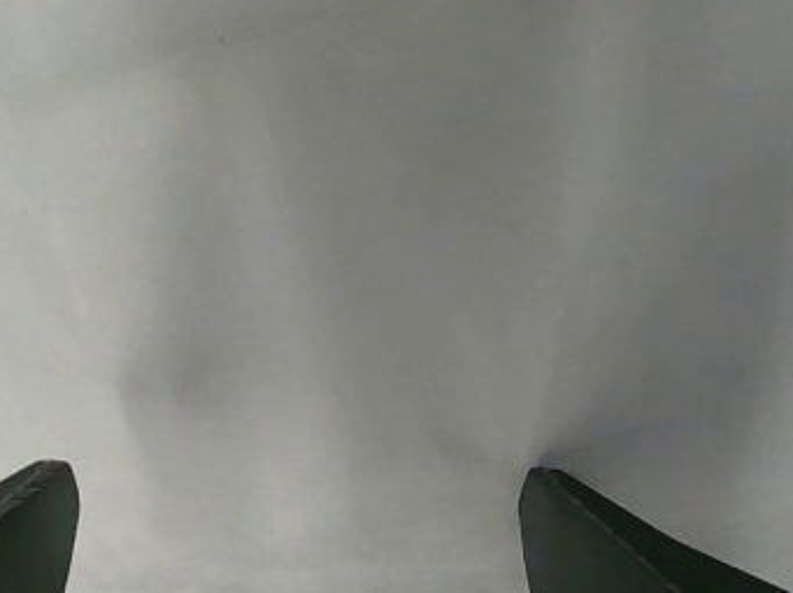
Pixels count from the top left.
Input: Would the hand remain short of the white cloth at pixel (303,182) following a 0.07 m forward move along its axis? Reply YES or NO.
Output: NO
